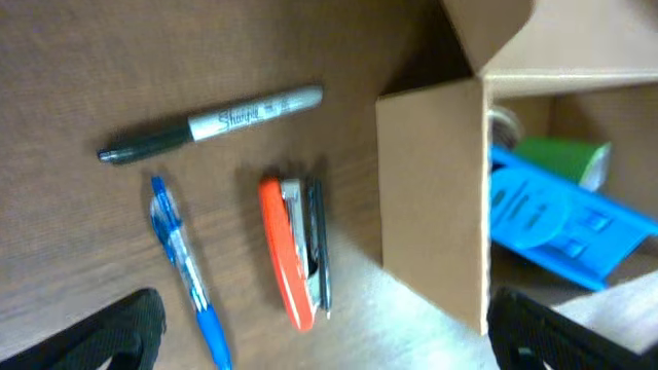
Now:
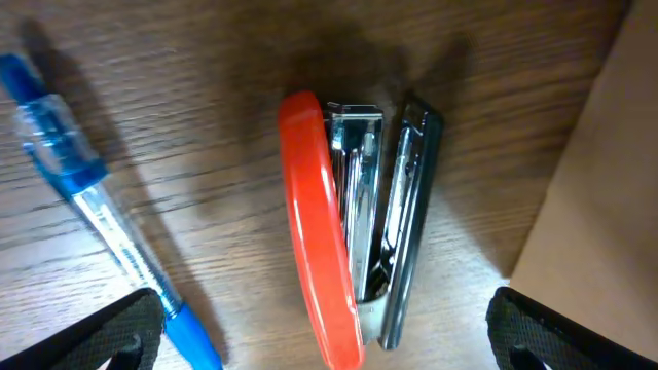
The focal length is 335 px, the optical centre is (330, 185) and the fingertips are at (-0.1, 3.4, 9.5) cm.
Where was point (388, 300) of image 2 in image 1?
[319, 273]
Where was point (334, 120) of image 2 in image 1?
[281, 186]
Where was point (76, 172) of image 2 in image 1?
[172, 224]
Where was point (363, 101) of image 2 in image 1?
[290, 182]
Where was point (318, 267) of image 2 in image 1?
[282, 253]
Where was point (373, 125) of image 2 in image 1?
[296, 187]
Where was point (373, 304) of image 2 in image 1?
[312, 276]
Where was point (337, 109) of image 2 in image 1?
[282, 181]
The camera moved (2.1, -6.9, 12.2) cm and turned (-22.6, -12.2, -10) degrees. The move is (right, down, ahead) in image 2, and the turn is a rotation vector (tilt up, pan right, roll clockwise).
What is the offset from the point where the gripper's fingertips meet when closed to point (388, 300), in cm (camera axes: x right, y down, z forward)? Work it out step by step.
Same point in image 1: (319, 273)
Lens distortion: small
With the camera's turn undone = (319, 273) rotated by (22.6, 12.2, 10) degrees = (388, 142)
Shift in y = 142 - 300 = -158 px
Pixels from centre = 142 - 185 = -43 px
Depth = (focal length · move down - pixels from centre · move ahead) / shift = (335 · (-6.9) - (-43) · 12.2) / (-158) = (-2311.5 - (-524.6)) / (-158) = -1786.9 / (-158) = 11.3 cm
Right of the camera = (x - centre x) · depth / focal length = (388 - 330) · 11.3 / 335 = 2.0 cm
Down from the camera = (y - centre y) · depth / focal length = (300 - 185) · 11.3 / 335 = 3.9 cm
From the fingertips = (right, down, depth) - fingertips = (2.0, 3.9, 11.3) - (-0.1, 3.4, 9.5) = (2.1, 0.5, 1.8) cm
Would the fingertips close on that exact spot? maybe
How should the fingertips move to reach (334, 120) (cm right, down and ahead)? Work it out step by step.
Same point in image 1: (281, 186)
Lens distortion: small
With the camera's turn undone = (281, 186) rotated by (22.6, 12.2, 10) degrees = (365, 45)
Shift in y = 45 - 120 = -75 px
Pixels from centre = 45 - 185 = -140 px
Depth = (focal length · move down - pixels from centre · move ahead) / shift = (335 · (-6.9) - (-140) · 12.2) / (-75) = (-2311.5 - (-1708)) / (-75) = -603.5 / (-75) = 8.0 cm
Right of the camera = (x - centre x) · depth / focal length = (334 - 330) · 8.0 / 335 = 0.1 cm
Down from the camera = (y - centre y) · depth / focal length = (120 - 185) · 8.0 / 335 = -1.6 cm
From the fingertips = (right, down, depth) - fingertips = (0.1, -1.6, 8.0) - (-0.1, 3.4, 9.5) = (0.2, -5.0, -1.5) cm
Would the fingertips close on that exact spot? no
